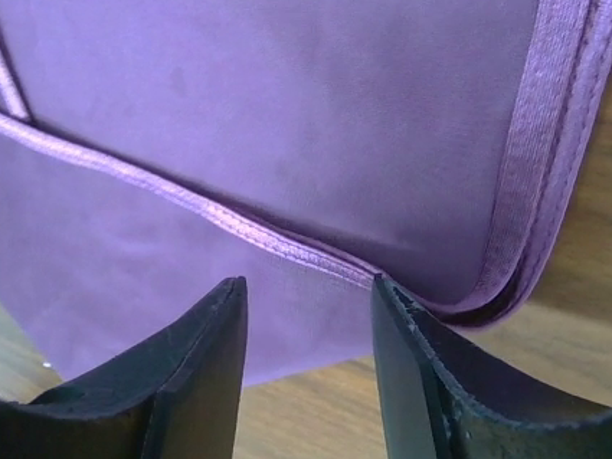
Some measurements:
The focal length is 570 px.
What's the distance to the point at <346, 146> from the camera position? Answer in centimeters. 14.7 cm.
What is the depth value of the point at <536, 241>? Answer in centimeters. 13.3 cm.
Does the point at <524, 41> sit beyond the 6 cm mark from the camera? Yes.
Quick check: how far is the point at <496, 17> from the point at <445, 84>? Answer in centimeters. 1.8 cm.
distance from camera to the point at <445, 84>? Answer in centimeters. 12.4 cm.
